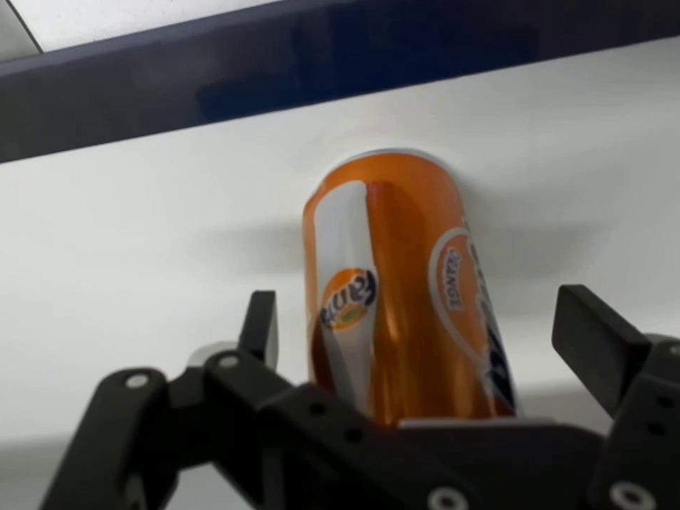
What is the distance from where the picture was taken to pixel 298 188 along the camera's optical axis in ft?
0.598

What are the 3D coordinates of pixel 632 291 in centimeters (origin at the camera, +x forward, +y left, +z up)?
(23.6, -13.0, -1.6)

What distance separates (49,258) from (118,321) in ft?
0.159

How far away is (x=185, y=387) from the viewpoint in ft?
0.370

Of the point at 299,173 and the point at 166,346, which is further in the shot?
the point at 166,346

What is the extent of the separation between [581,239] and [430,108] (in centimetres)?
9.2

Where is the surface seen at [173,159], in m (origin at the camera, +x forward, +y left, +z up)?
(0.169, 0.055, 0.032)

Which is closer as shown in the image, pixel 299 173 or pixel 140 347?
pixel 299 173

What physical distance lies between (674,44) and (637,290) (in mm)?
121

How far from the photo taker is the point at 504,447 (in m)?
0.091

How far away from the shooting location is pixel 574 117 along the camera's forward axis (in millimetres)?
166

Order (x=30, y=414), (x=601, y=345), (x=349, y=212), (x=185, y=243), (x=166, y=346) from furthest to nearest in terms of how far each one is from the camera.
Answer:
(x=30, y=414) > (x=166, y=346) > (x=185, y=243) > (x=349, y=212) > (x=601, y=345)

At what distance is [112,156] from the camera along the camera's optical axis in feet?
0.549

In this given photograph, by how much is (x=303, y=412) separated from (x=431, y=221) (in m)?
0.084

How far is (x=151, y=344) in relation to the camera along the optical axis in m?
0.256

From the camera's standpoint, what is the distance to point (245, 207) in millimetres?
187

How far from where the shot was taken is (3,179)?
17.2cm

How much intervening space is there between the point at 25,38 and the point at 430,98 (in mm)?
877

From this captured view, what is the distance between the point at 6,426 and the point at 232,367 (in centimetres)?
30.2

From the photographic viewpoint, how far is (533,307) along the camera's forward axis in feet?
0.801

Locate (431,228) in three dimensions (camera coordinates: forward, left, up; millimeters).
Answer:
(155, -27, 8)

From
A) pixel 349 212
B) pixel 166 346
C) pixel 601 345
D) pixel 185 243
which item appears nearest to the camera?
pixel 601 345

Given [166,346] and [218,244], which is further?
[166,346]
